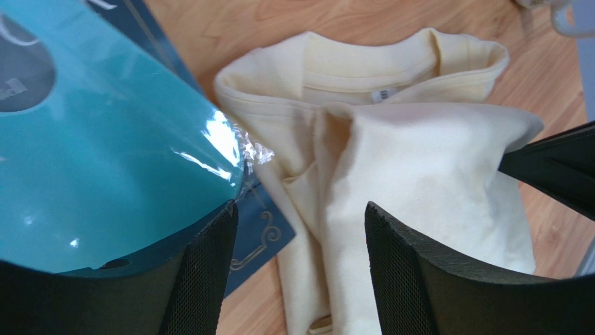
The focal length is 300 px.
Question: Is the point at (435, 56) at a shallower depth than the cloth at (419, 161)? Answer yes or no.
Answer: No.

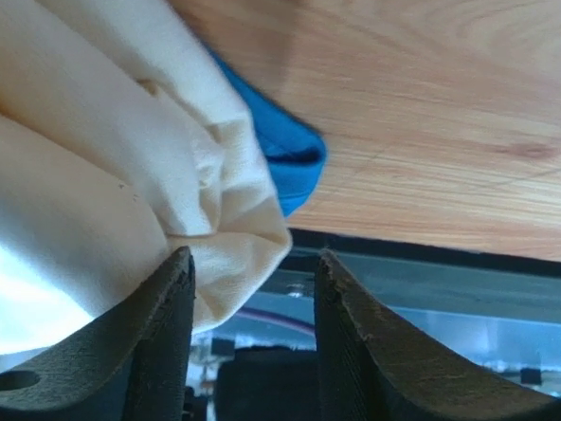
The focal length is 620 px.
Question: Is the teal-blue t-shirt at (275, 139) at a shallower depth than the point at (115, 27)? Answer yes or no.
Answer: No.

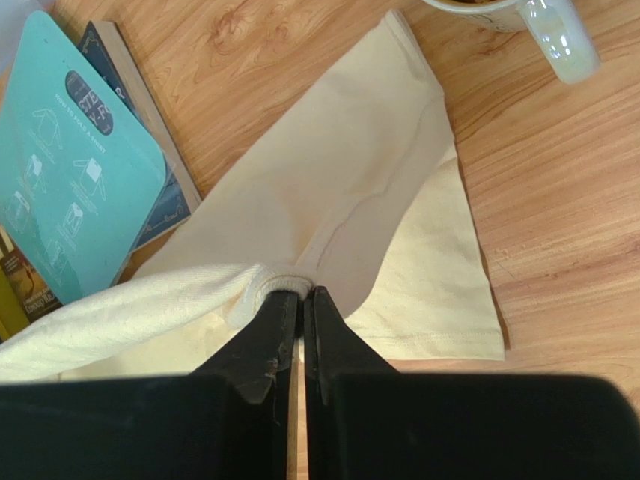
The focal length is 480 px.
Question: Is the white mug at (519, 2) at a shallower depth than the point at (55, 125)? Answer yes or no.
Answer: Yes.

